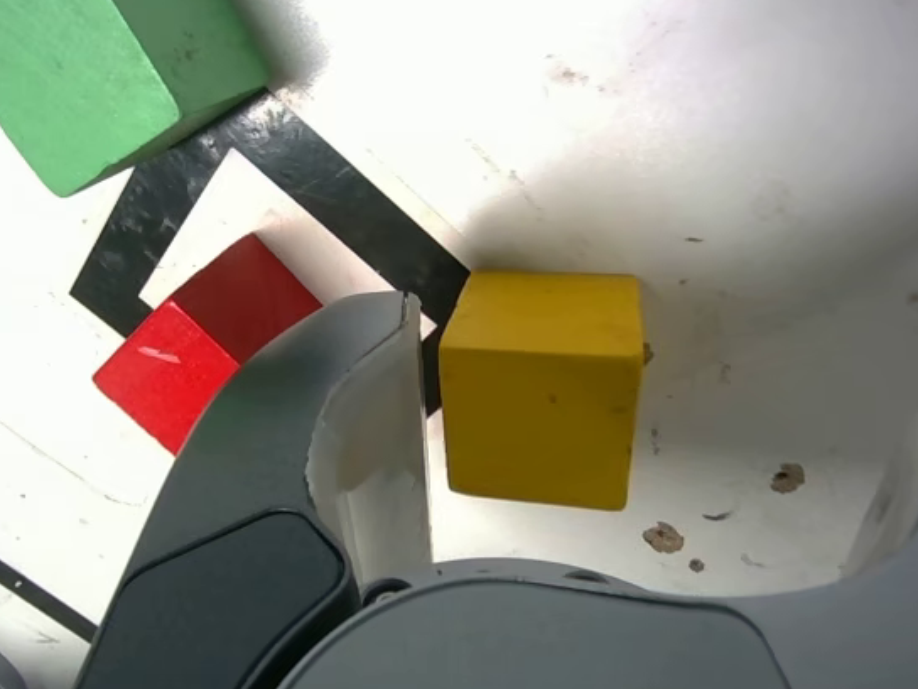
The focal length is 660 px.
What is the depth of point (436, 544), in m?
0.22
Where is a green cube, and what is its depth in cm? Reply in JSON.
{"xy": [83, 53], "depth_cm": 12.0}
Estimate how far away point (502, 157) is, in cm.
15.1
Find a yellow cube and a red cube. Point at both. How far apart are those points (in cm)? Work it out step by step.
Yellow cube: pixel (540, 389), depth ≈ 13.3 cm
Red cube: pixel (201, 360), depth ≈ 15.2 cm
Gap across the image ≈ 7.5 cm
Depth gap = 15.2 - 13.3 = 1.9 cm
Total distance = sqrt(gap across the image^2 + depth gap^2) = sqrt(7.5^2 + 1.9^2) = 7.7 cm
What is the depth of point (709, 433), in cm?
17.5
